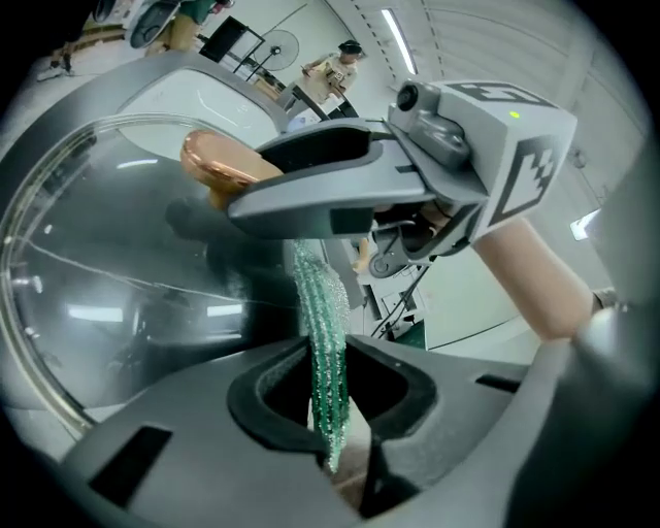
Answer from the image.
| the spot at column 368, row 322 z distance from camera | 2.02 metres. |
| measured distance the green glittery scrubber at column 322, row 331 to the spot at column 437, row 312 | 2.82 metres. |
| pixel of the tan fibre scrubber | Not in this picture. |
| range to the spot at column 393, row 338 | 2.18 metres. |
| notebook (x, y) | Not in the image. |
